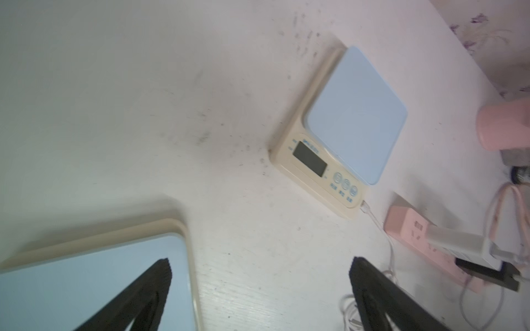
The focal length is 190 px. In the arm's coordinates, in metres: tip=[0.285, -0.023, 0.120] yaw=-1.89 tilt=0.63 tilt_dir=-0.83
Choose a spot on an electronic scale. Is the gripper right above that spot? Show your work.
Electronic scale: at (332, 151)
Where the gripper would land: (226, 220)
Error right in the picture ≈ 0.116 m
Error up in the picture ≈ 0.073 m
Picture right, in the arm's axes = (cos(yaw), sin(yaw)) = (cos(-1.89), sin(-1.89)) = (-0.314, -0.949)
Picture up, in the arm's axes = (-sin(yaw), cos(yaw)) = (0.949, -0.314)
Move = error right * picture right + error up * picture up = 0.116 * (-0.314, -0.949) + 0.073 * (0.949, -0.314) = (0.033, -0.133) m
Goal = tip + move = (0.285, -0.023) + (0.033, -0.133) = (0.318, -0.156) m
Distance to move = sqrt(0.033^2 + (-0.133)^2) = 0.137 m
Lined up (within 0.02 m)? 0.137 >= 0.02, so no
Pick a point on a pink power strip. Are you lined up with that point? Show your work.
Pink power strip: at (405, 224)
Where the gripper would land: (226, 220)
Error right in the picture ≈ 0.245 m
Error up in the picture ≈ -0.018 m
Picture right, in the arm's axes = (cos(yaw), sin(yaw)) = (cos(-1.89), sin(-1.89)) = (-0.314, -0.949)
Picture up, in the arm's axes = (-sin(yaw), cos(yaw)) = (0.949, -0.314)
Move = error right * picture right + error up * picture up = 0.245 * (-0.314, -0.949) + (-0.018) * (0.949, -0.314) = (-0.094, -0.227) m
Goal = tip + move = (0.285, -0.023) + (-0.094, -0.227) = (0.191, -0.250) m
Distance to move = sqrt((-0.094)^2 + (-0.227)^2) = 0.246 m
Lined up (within 0.02 m)? 0.246 >= 0.02, so no
